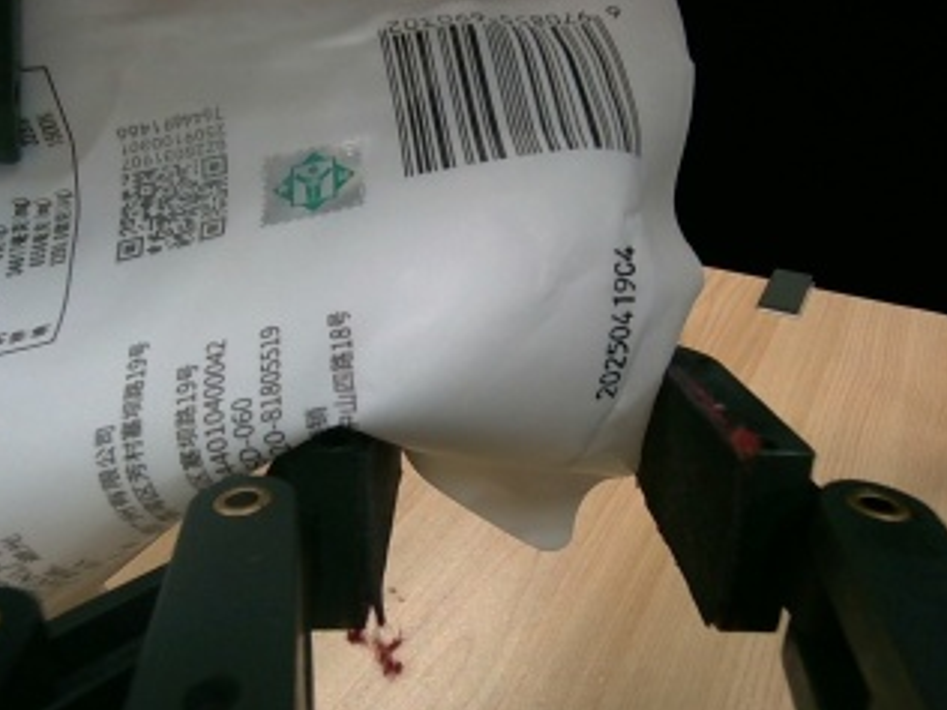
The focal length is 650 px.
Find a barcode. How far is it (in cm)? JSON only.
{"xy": [510, 88], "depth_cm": 7.7}
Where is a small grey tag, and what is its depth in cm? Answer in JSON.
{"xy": [316, 184], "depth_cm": 7.8}
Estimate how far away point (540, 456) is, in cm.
8.4
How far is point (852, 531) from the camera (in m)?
0.061
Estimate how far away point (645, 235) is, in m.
0.079
